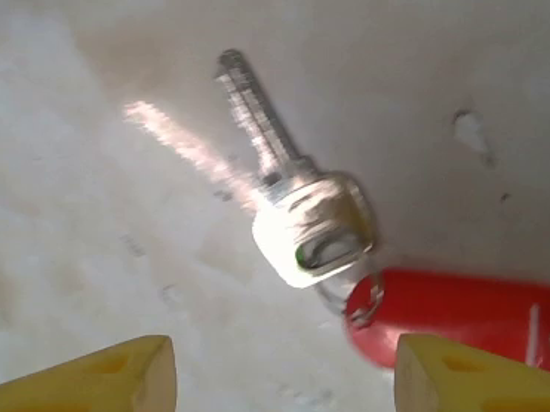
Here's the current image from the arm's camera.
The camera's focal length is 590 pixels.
In a coordinate system for this image where y increases upward, would the silver key near (x=285, y=178) get a higher y value than the red oval tag near (x=475, y=317)? yes
If someone at the camera is told to take the rightmost of the two, which do they pick, the silver key near (x=285, y=178) or the red oval tag near (x=475, y=317)? the red oval tag
Which side edge, left or right, could the red oval tag near (x=475, y=317) reach only after the longer sideways trip? left
